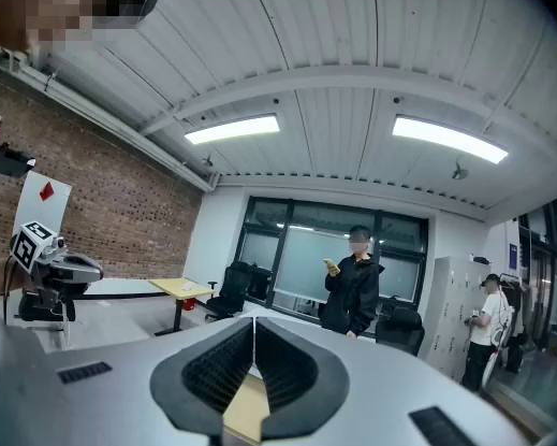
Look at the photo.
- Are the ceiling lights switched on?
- Yes, they're lit.
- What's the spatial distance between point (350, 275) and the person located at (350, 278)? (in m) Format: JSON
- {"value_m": 0.03}
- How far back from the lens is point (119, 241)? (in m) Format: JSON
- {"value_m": 1.84}
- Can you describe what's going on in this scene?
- A gripper with dark, ridged fingers points out over a pale surface in a room with a brick wall, large windows and a white ribbed ceiling. Someone in dark clothes stands near the windows holding a yellow object, while another person in a white top and a cap stands by the lockers on the right. A table with a yellowish top, office chairs and some robotic-looking equipment are also in view.
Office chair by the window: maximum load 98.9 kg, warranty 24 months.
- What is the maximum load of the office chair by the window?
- 98.9 kg
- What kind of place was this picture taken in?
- An indoor workspace or lab
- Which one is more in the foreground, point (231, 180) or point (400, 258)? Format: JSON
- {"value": "point (400, 258)"}
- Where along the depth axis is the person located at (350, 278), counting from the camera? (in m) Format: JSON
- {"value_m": 1.30}
